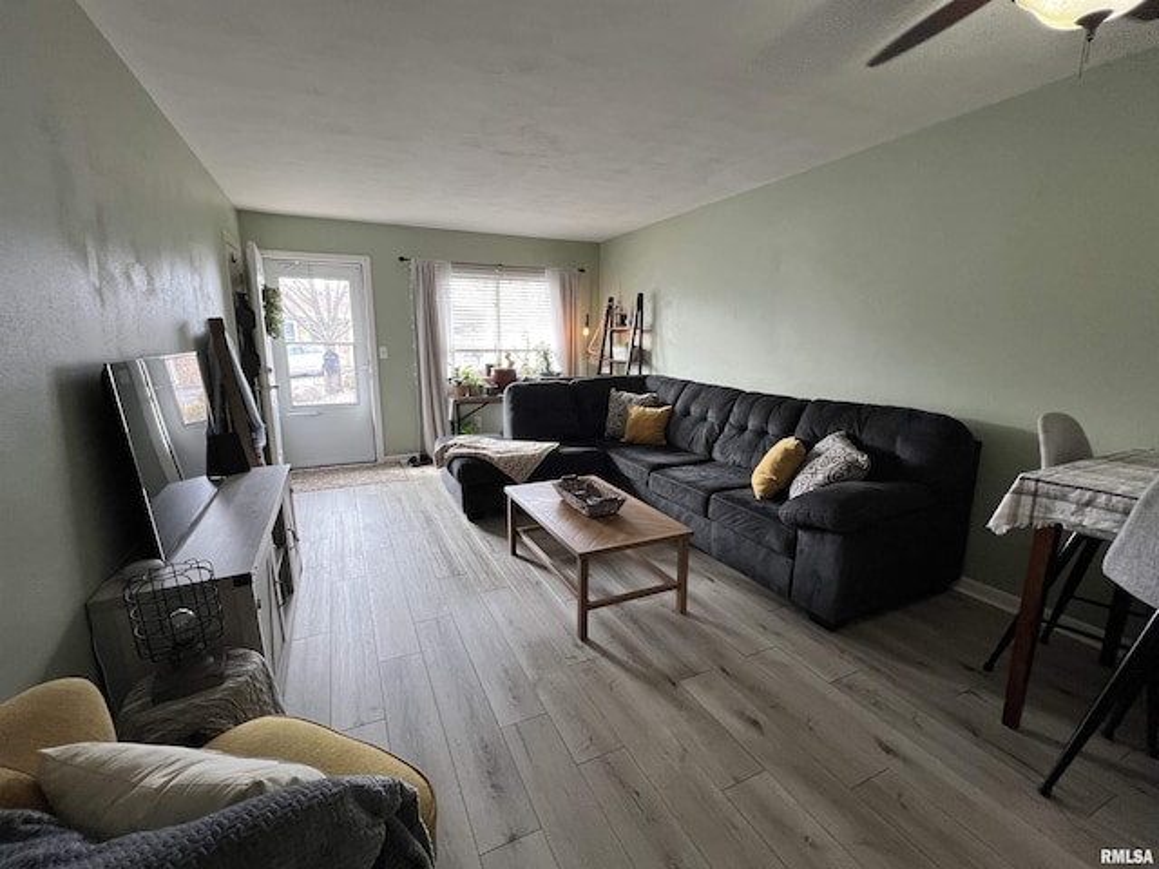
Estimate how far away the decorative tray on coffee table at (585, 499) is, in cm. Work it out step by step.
Endpoints: (554, 481), (618, 513)
Physical size ≈ 37.8 cm
Size in pixels = √((618 − 554)² + (513 − 481)²) = 72 px
Focal length ≈ 510 px
Depth = focal length × physical size / size in pixels = 510 × 37.8 / 72 = 267.8 cm
